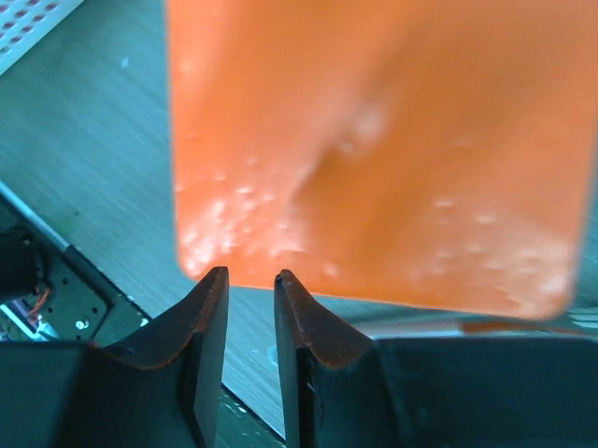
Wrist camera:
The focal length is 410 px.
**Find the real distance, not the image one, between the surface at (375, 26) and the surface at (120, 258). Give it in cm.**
about 27.4 centimetres

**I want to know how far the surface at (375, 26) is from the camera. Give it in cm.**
about 18.7 centimetres

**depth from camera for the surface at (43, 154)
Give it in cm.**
about 34.1 centimetres

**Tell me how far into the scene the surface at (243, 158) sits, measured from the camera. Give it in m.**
about 0.213 metres

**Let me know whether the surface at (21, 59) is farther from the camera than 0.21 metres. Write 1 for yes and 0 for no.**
1

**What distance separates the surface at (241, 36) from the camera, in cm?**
about 20.2 centimetres

